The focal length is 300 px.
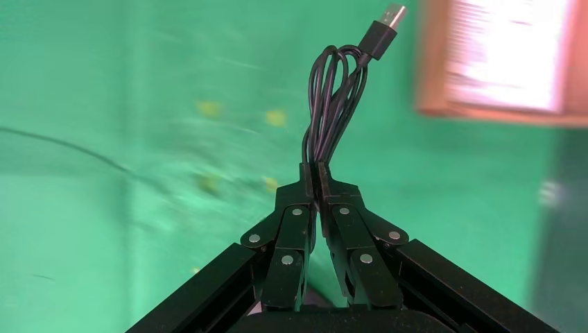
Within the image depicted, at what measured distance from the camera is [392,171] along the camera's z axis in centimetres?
29.5

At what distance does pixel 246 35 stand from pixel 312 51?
0.06 metres

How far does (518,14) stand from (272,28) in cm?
25.5

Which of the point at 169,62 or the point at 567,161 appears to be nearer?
the point at 169,62

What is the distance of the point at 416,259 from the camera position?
0.295 ft

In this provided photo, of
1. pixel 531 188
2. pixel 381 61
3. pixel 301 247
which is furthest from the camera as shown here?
pixel 531 188

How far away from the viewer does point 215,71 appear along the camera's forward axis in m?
0.24

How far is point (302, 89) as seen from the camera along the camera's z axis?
0.848 ft

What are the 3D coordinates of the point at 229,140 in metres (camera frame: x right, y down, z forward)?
(-0.054, -0.024, 0.248)

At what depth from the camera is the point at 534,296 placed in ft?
1.24

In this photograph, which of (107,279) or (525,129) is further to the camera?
(525,129)

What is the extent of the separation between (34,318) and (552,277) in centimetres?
54.9

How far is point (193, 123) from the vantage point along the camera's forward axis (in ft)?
0.78

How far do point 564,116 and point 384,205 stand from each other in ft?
0.70

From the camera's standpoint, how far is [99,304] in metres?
0.24

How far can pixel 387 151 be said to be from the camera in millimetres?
290

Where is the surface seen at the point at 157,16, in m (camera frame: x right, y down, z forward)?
(-0.102, -0.112, 0.220)

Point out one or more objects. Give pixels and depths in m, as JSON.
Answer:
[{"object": "box", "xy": [499, 115], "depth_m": 0.311}]
